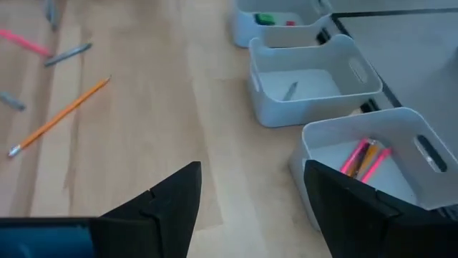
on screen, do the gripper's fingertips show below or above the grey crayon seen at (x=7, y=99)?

below

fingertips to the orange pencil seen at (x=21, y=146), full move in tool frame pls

left: 307 mm, then down: 80 mm, then forward: 201 mm

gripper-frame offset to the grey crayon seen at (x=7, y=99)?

left: 360 mm, then down: 25 mm, then forward: 258 mm

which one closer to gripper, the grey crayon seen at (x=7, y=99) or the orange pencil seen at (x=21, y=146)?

the orange pencil

